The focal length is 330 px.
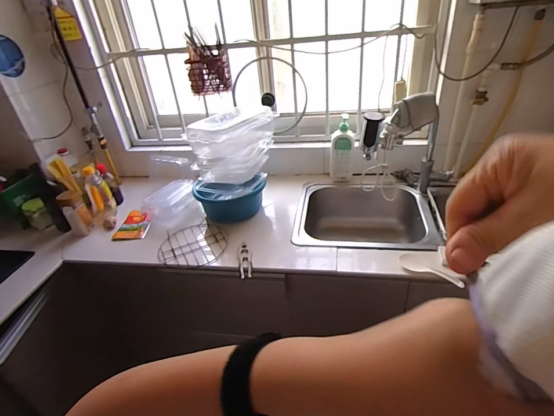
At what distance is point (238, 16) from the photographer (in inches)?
50.06

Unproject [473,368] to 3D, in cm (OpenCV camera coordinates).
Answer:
(9.0, 7.4, 15.2)

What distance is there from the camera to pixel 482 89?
43.90 inches

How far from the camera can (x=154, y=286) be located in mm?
1231

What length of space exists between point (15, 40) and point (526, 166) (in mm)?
1684

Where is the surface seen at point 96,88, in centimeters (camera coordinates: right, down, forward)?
(-77.5, -51.5, 142.4)

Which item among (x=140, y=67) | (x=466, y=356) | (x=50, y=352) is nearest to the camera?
(x=466, y=356)

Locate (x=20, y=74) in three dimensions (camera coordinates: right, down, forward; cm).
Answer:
(-105.3, -54.9, 136.2)

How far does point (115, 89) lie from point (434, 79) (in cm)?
133.6

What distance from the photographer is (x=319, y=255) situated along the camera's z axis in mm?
1824

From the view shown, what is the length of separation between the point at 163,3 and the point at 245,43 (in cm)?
34.4

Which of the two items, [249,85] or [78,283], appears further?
[249,85]

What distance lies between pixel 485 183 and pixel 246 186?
3.260 feet

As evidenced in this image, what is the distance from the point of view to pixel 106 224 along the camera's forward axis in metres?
1.31

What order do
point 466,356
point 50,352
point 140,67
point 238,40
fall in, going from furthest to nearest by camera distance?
point 140,67 > point 238,40 > point 50,352 > point 466,356

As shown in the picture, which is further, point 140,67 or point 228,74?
point 140,67

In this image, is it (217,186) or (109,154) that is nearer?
(217,186)

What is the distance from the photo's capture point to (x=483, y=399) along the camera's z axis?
0.15m

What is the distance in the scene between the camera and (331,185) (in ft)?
4.62

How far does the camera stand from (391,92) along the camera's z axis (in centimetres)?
129.7

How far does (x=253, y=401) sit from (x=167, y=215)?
1.14m

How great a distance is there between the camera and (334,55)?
122.9 centimetres

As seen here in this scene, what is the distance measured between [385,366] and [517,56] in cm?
125.9
